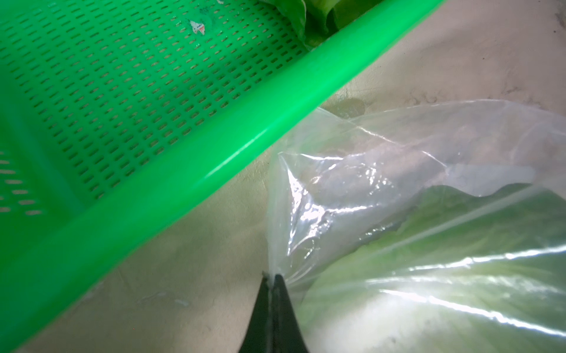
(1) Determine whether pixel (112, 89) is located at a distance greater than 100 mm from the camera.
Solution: Yes
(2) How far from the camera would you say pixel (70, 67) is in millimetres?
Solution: 144 mm
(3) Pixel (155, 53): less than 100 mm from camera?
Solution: No
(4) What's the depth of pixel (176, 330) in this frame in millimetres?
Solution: 123 mm
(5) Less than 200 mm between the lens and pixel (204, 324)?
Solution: Yes
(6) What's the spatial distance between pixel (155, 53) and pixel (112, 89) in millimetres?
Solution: 41 mm
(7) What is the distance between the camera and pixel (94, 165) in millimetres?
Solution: 132 mm
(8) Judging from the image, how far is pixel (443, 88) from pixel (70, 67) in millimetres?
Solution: 314 mm
